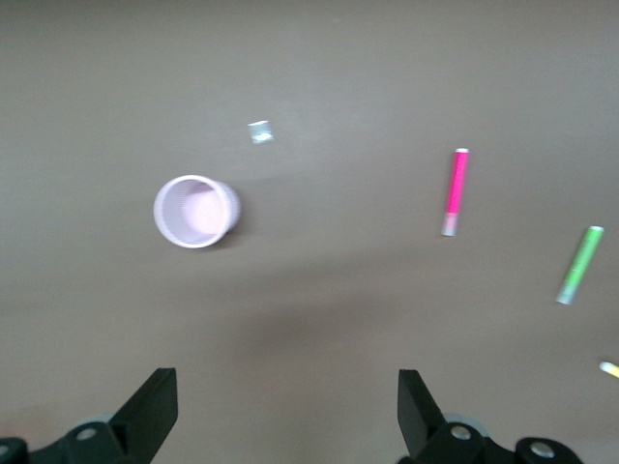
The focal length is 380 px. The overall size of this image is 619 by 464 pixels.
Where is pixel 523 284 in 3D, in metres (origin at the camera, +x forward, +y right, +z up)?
(0.594, 0.337, -0.077)

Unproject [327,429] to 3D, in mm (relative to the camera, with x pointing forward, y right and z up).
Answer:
(610, 24, -317)

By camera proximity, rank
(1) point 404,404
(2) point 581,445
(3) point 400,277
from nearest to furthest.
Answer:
1. (1) point 404,404
2. (3) point 400,277
3. (2) point 581,445

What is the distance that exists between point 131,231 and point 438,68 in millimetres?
513

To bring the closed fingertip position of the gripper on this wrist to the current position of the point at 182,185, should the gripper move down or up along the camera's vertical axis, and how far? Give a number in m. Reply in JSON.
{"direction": "up", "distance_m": 0.127}

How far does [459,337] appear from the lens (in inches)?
23.64

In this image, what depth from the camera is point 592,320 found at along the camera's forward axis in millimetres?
608

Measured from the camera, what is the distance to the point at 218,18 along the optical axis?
521mm

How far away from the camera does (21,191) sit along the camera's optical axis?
21.20 inches

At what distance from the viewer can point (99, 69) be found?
0.522 metres

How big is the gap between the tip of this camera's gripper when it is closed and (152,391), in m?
0.058

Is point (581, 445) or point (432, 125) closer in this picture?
point (432, 125)

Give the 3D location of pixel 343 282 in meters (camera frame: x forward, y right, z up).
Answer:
(0.580, 0.048, -0.072)

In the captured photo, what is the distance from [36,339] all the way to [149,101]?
0.401 m

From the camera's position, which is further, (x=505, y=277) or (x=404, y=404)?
(x=505, y=277)

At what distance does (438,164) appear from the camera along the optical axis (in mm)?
563

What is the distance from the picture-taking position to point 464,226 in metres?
0.578

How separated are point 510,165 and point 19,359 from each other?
80.7 cm

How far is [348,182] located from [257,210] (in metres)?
0.142

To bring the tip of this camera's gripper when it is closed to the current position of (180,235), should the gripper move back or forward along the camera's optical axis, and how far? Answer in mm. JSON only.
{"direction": "forward", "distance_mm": 322}

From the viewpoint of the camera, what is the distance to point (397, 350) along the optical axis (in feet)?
1.962

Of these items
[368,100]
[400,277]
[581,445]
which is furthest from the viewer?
[581,445]

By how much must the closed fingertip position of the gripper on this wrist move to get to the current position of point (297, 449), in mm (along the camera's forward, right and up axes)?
(448, -15, -290)

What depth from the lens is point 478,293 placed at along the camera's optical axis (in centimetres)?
59.3

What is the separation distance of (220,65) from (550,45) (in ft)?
1.589

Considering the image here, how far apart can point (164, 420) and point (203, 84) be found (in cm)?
49.6
